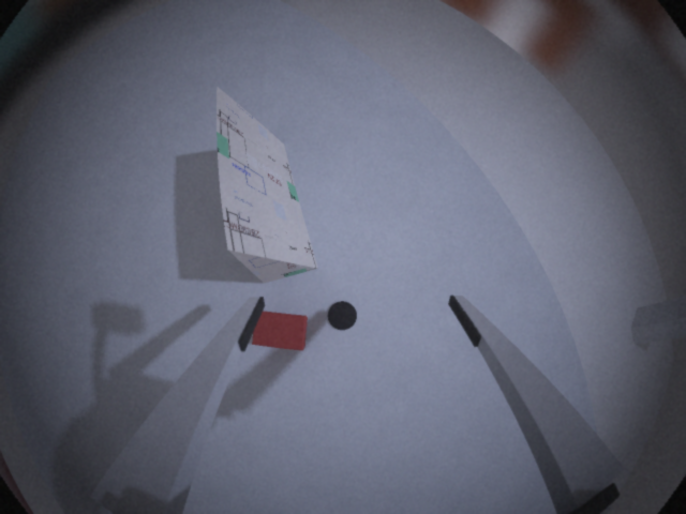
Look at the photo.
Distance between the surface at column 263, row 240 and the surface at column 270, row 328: 7 cm
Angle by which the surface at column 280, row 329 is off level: 0°
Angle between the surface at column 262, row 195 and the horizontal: 63°
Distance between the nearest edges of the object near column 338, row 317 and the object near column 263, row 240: 3 cm
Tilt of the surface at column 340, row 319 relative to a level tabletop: 0°
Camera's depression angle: 73°
